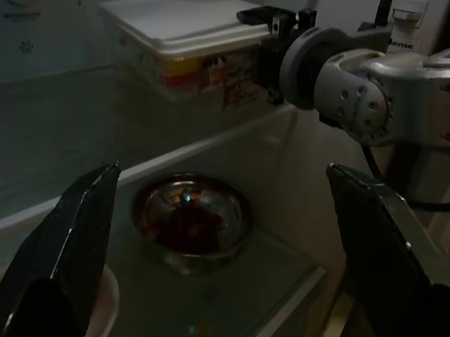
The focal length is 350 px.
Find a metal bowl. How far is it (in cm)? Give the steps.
Location: (192, 219)
Opposite edges: (172, 175), (219, 268)
Size in pixels = √((219 - 172)² + (268 - 175)²) = 104 px
Actual size ≈ 15.4 cm
Distance from the camera = focal length · actual size / size in pixels = 350 · 15.4 / 104 = 51.8 cm
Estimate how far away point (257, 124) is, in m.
0.401
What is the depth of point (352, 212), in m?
0.093
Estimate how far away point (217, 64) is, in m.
0.344
